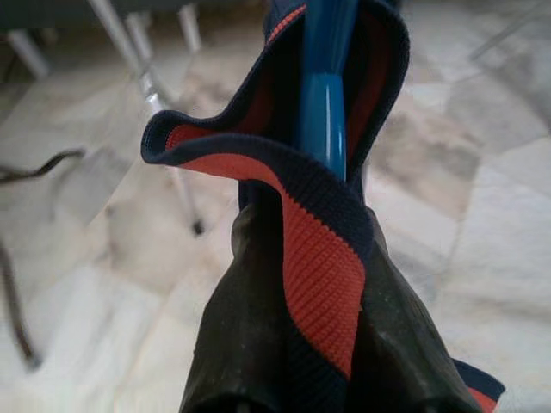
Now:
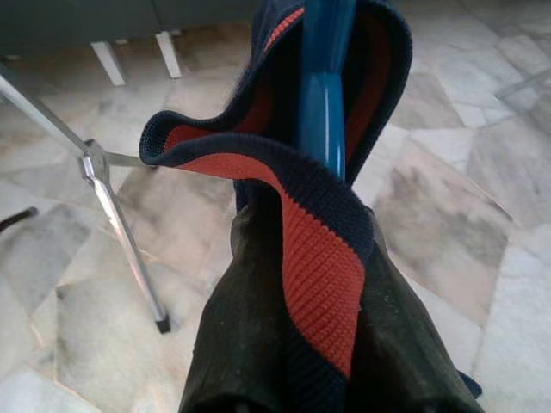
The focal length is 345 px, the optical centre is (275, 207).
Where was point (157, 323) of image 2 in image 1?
[193, 226]
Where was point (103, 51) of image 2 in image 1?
[134, 26]
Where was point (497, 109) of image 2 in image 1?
[471, 68]
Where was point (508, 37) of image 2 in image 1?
[480, 13]
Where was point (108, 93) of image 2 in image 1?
[137, 64]
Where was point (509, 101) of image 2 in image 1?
[481, 61]
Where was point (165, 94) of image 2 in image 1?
[187, 66]
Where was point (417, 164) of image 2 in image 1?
[404, 109]
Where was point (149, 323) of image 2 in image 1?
[184, 228]
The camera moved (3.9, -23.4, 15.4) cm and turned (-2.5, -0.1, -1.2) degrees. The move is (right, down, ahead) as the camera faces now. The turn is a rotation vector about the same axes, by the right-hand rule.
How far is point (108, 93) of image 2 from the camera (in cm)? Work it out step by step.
Same point in image 1: (137, 64)
Lens distortion: small
Without the rotation = (137, 64) rotated by (2.5, 0.1, 1.2) degrees = (138, 43)
Parallax in y = 43 - 93 = -50 px
Pixels from centre = 43 - 207 = -164 px
Depth = (focal length * move down - pixels from centre * move ahead) / parallax = (345 * (-23.4) - (-164) * 15.4) / (-50) = (-8073 - (-2525.6)) / (-50) = -5547.4 / (-50) = 110.9 cm
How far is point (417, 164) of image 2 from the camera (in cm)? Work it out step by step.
Same point in image 1: (404, 109)
Lens distortion: small
Without the rotation = (404, 109) rotated by (2.5, 0.1, 1.2) degrees = (409, 95)
Parallax in y = 95 - 164 = -69 px
Pixels from centre = 95 - 207 = -112 px
Depth = (focal length * move down - pixels from centre * move ahead) / parallax = (345 * (-23.4) - (-112) * 15.4) / (-69) = (-8073 - (-1724.8)) / (-69) = -6348.2 / (-69) = 92.0 cm
